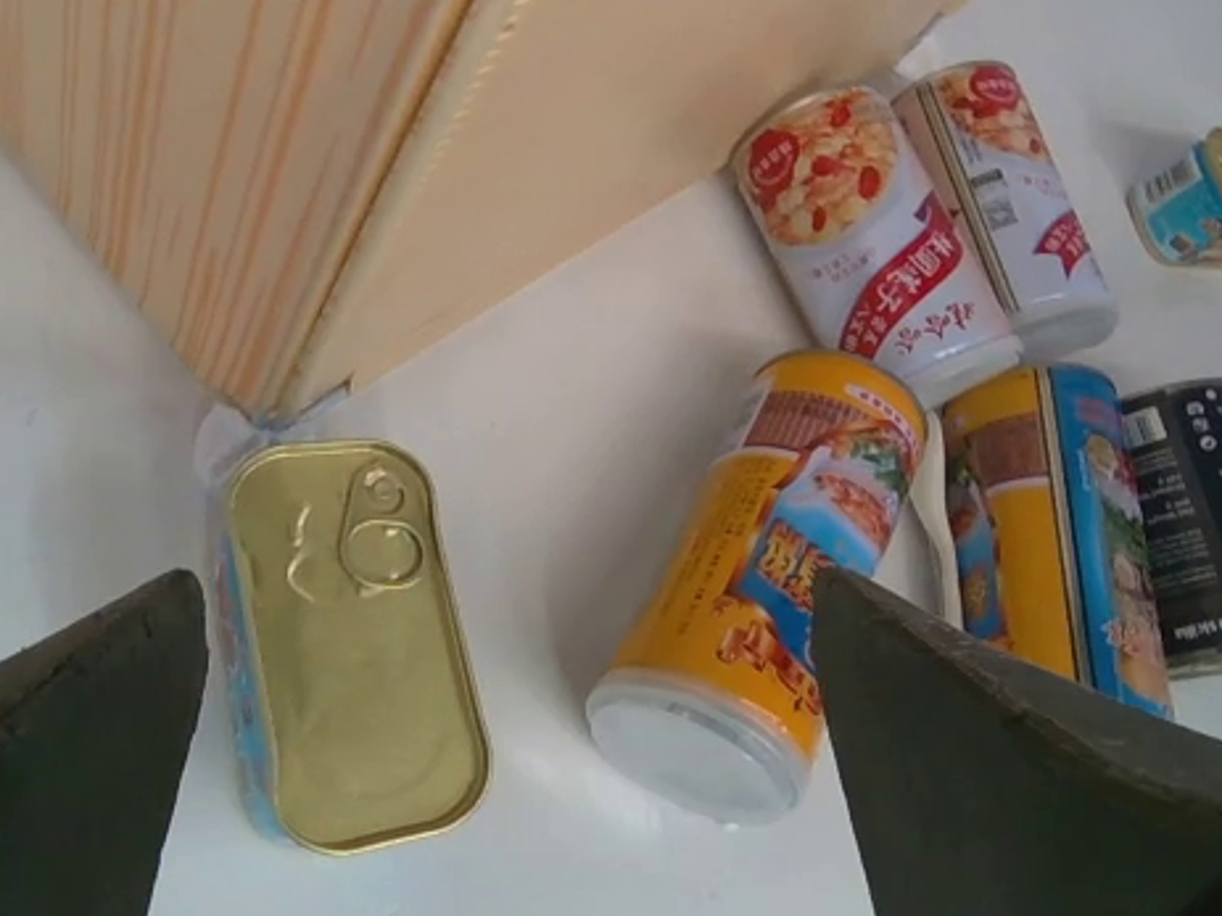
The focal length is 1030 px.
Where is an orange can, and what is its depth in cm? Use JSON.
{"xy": [764, 582], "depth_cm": 29.3}
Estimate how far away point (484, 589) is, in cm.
32.5
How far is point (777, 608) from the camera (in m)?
0.289
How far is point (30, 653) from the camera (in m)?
0.112
